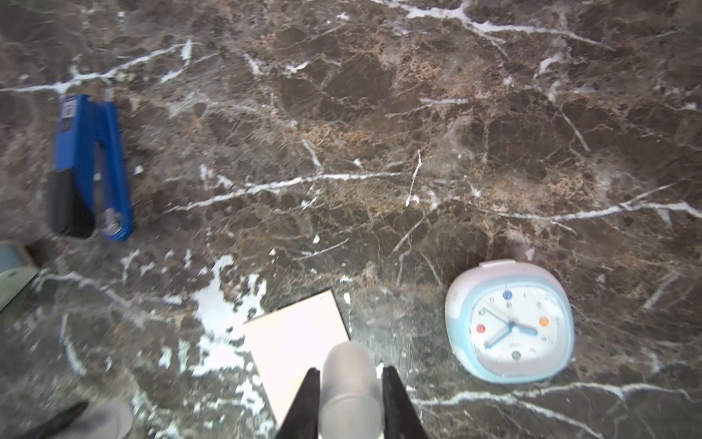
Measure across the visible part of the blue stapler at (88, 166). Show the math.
Real span: about 14.3 cm
Opposite edges: (86, 94), (91, 234)
Span in the image = sqrt((91 - 86)^2 + (234 - 94)^2) = 140 px
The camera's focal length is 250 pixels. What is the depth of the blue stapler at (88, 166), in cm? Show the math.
Distance = focal length * real span / span in the image = 250 * 14.3 / 140 = 25.5 cm
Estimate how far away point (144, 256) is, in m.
0.296
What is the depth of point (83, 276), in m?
0.307
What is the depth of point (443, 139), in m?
0.250
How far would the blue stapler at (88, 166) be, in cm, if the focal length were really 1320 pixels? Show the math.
Distance = focal length * real span / span in the image = 1320 * 14.3 / 140 = 134.8 cm
